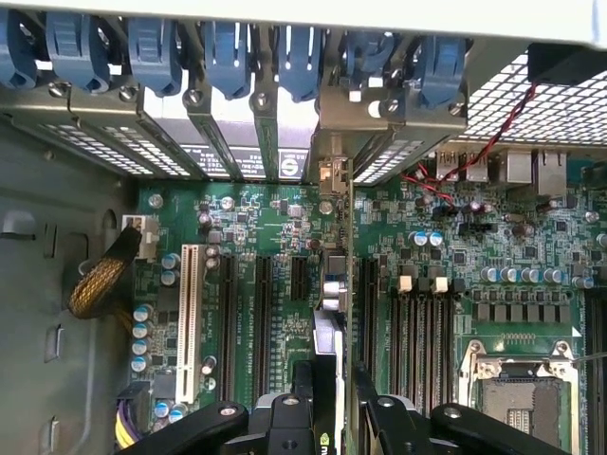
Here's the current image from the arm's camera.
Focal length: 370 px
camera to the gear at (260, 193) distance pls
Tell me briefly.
I can't spot any gear.
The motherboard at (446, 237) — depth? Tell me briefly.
I'd estimate 228 mm.
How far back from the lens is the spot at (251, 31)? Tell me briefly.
Roughly 102 mm.
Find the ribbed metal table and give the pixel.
No ribbed metal table in view, so I can't say.
